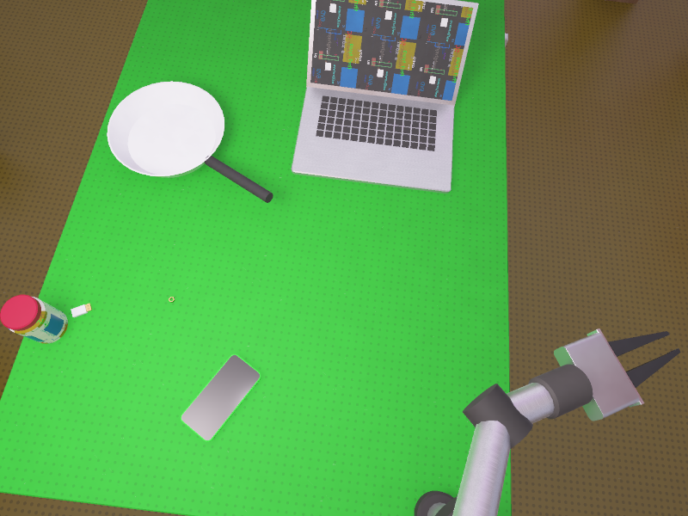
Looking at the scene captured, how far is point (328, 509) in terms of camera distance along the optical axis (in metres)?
0.809

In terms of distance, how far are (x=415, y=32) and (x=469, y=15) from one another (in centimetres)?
11.2

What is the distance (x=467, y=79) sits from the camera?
1.167 m

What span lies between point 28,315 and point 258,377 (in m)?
0.389

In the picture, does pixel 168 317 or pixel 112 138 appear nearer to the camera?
pixel 168 317

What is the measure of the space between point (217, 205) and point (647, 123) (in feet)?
7.326

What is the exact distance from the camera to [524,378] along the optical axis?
184.9 centimetres

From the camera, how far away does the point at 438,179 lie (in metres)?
1.044

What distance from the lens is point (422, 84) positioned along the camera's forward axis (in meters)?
1.099

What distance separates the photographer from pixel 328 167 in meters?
1.042

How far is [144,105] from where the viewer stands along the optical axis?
1.072m

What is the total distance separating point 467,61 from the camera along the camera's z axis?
1.188m

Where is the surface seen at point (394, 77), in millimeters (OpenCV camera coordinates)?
(113, -405, 1095)

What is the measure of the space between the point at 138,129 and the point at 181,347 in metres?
0.499

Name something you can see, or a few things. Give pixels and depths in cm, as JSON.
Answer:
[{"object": "plug", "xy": [81, 310], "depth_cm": 90.5}, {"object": "laptop", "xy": [383, 91], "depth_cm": 111.4}, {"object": "pan", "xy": [172, 133], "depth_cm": 106.4}, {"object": "phone", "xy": [220, 397], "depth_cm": 85.9}]

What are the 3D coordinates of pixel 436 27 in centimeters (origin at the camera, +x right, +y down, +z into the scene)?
(19.6, -48.8, 103.2)

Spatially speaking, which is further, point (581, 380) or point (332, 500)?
point (332, 500)
